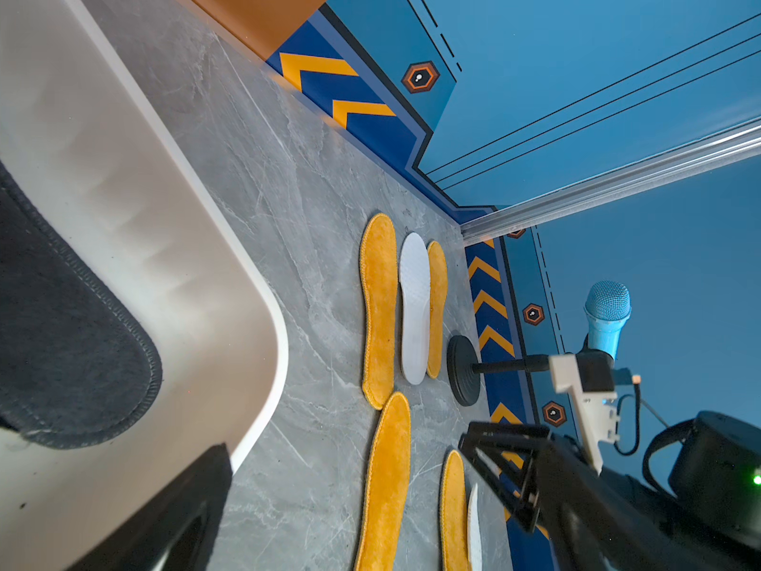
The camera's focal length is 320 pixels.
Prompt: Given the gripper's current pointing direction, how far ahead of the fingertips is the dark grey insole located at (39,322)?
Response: 58 millimeters

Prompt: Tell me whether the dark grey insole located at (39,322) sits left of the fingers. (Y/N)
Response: Y

